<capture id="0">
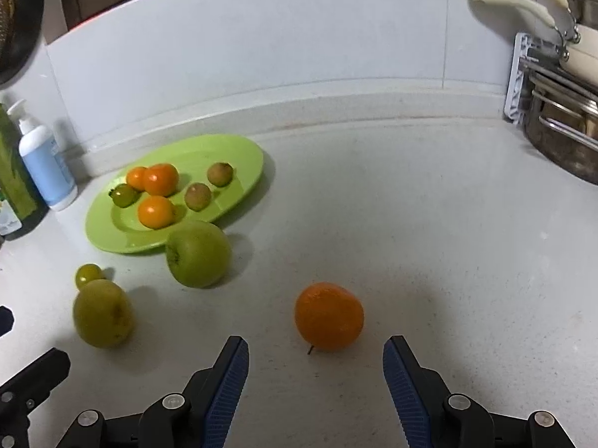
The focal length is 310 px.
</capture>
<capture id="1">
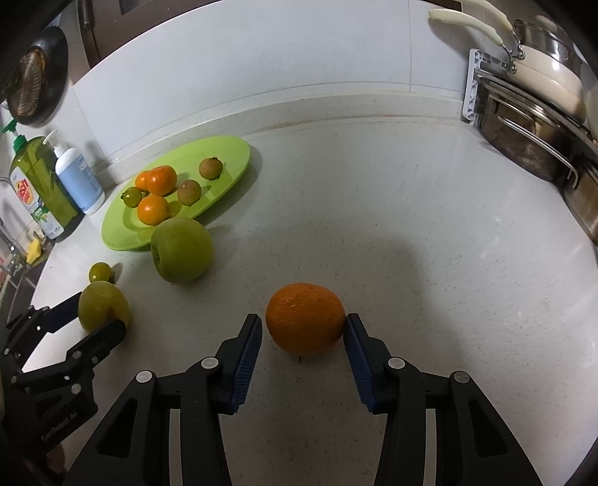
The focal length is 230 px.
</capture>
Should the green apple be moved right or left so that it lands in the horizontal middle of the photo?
right
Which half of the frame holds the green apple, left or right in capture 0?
left
